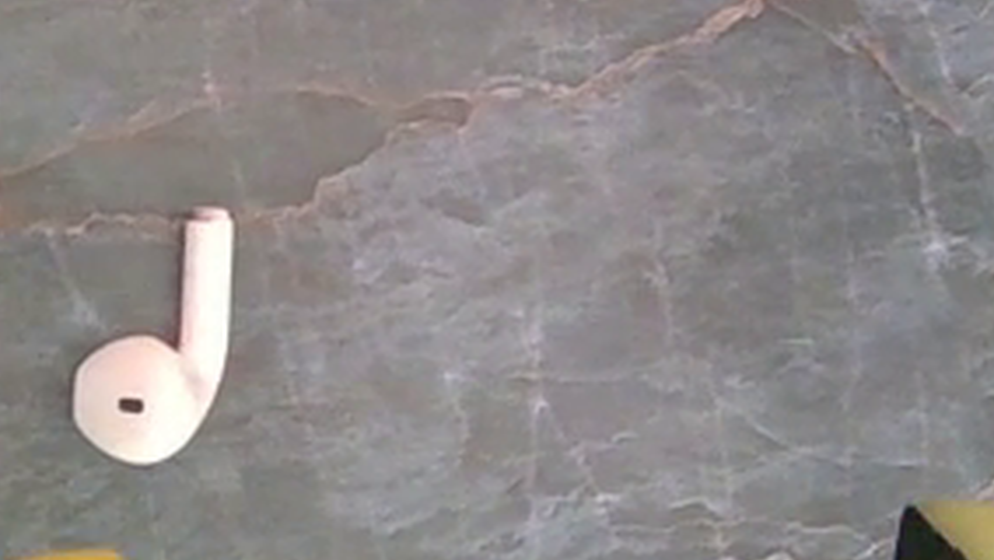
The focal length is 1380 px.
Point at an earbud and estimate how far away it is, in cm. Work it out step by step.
Position in the image: (145, 390)
Endpoints: (100, 450), (230, 276)
Size in pixels = √((230 − 100)² + (450 − 276)²) = 217 px
Actual size ≈ 2.7 cm
Depth = focal length × actual size / size in pixels = 1380 × 2.7 / 217 = 17.2 cm
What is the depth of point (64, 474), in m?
0.18
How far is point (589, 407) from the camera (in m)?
0.20
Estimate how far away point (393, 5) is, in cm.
19.8
